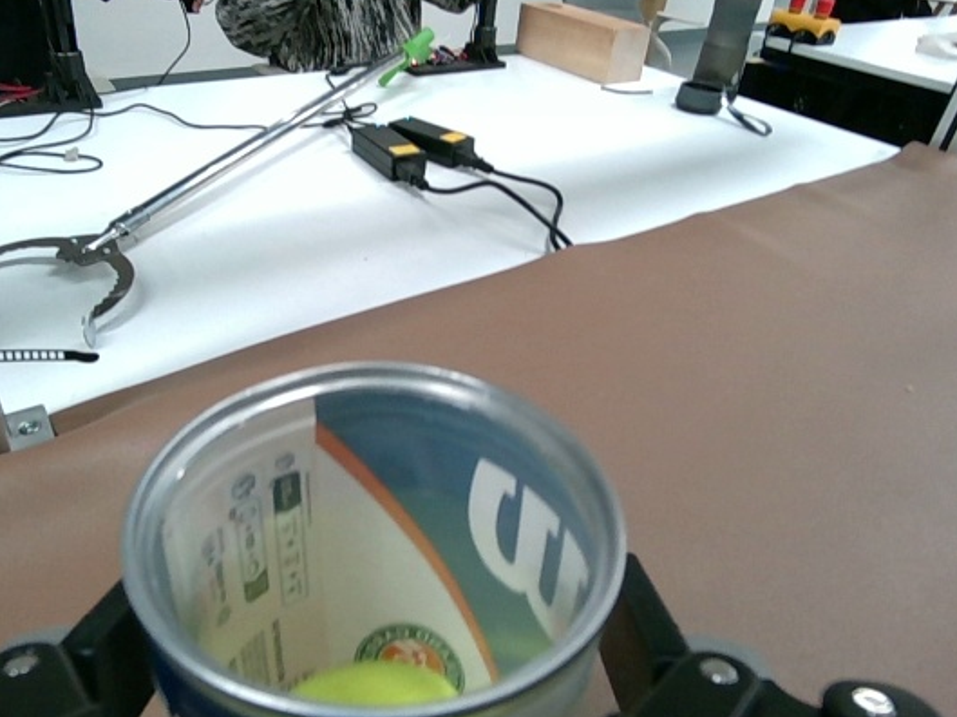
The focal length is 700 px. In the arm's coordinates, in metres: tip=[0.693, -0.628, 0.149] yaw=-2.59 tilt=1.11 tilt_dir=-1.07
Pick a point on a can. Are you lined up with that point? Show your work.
Can: at (353, 511)
Spot straight below the gripper: (391, 632)
Gap right in the image ≈ -0.011 m
Gap up in the image ≈ 0.011 m
Image right, in the arm's axes = (cos(yaw), sin(yaw)) = (cos(-2.59), sin(-2.59)) = (-0.852, -0.524)
Image up, in the arm's axes = (-sin(yaw), cos(yaw)) = (0.524, -0.852)
Move = gap right · image right + gap up · image up = -0.011 · (-0.852, -0.524) + 0.011 · (0.524, -0.852) = (0.015, -0.004) m
Goal = tip + move = (0.693, -0.628) + (0.015, -0.004) = (0.708, -0.632) m
Length of the move = √(0.015² + (-0.004)²) = 0.016 m
Lined up (within 0.02 m)? 0.016 < 0.02, so yes
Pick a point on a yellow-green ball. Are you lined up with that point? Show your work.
Yellow-green ball: at (362, 683)
Spot straight below the gripper: (391, 632)
Gap right in the image ≈ -0.007 m
Gap up in the image ≈ -0.009 m
Image right, in the arm's axes = (cos(yaw), sin(yaw)) = (cos(-2.59), sin(-2.59)) = (-0.852, -0.524)
Image up, in the arm's axes = (-sin(yaw), cos(yaw)) = (0.524, -0.852)
Move = gap right · image right + gap up · image up = -0.007 · (-0.852, -0.524) + (-0.009) · (0.524, -0.852) = (0.001, 0.011) m
Goal = tip + move = (0.693, -0.628) + (0.001, 0.011) = (0.694, -0.617) m
Length of the move = √(0.001² + 0.011²) = 0.011 m
Lined up (within 0.02 m)? 0.011 < 0.02, so yes
